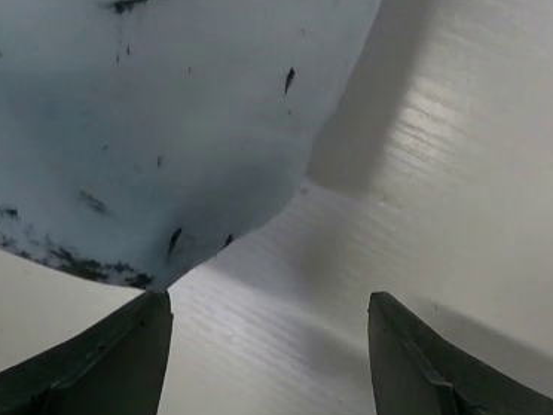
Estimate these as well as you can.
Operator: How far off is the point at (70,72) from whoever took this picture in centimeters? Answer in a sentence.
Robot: It's roughly 9.7 cm from the lens.
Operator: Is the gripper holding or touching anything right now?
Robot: Nothing clearly gripped; fingers are open
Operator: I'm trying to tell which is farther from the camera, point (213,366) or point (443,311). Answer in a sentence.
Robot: Point (213,366) lies farther out.
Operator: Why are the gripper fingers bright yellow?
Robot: They aren't yellow, they're black or very dark.
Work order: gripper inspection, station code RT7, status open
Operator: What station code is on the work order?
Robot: The station code is RT7.
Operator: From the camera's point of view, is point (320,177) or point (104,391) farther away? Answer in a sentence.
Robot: Point (320,177) is farther.
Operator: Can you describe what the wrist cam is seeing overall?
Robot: A pale bluish-white item with dark specks and smudges fills the upper left, over a light, glossy surface with faint grain-like lines. Two dark gripper fingers come in from the bottom corners, and soft shadows fall across the surface.
